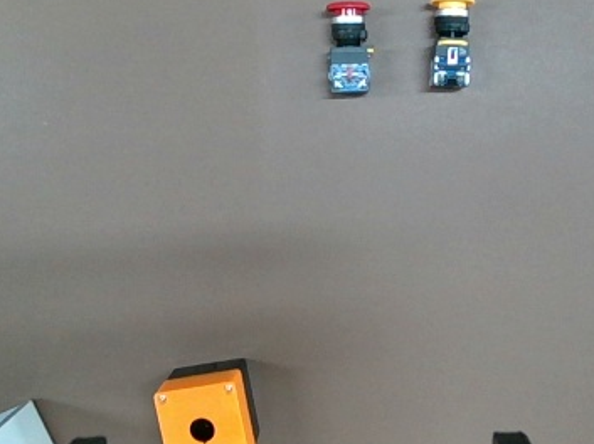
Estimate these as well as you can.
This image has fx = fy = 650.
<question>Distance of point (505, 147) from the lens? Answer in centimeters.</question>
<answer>about 57.9 centimeters</answer>
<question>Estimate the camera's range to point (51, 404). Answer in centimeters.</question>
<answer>about 64.8 centimeters</answer>
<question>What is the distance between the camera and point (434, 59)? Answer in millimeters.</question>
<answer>about 548 millimeters</answer>
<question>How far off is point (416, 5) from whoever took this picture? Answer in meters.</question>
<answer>about 0.569 meters</answer>
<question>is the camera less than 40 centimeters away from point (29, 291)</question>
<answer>no</answer>
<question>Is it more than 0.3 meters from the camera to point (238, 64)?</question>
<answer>yes</answer>
